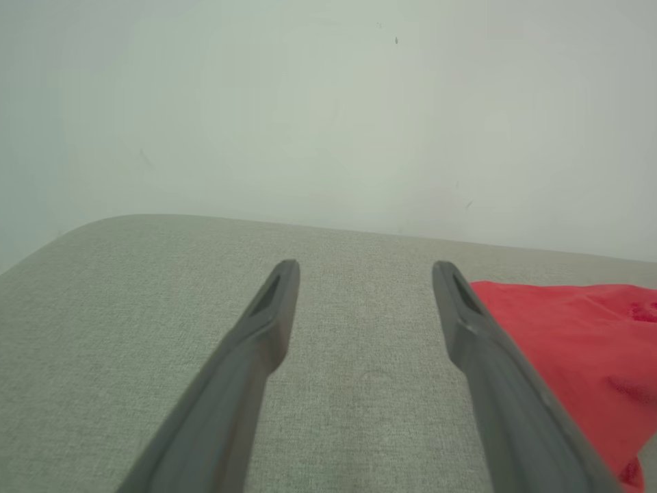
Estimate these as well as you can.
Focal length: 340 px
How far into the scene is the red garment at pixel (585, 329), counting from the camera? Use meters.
Roughly 0.214 meters.
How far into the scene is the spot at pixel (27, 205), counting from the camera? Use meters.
Roughly 0.633 meters.
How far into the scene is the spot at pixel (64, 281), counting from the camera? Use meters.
Roughly 0.309 meters.
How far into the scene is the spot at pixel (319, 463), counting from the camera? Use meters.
Roughly 0.175 meters.
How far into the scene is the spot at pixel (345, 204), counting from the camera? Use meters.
Roughly 0.616 meters.
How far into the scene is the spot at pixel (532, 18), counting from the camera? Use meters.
Roughly 0.479 meters.
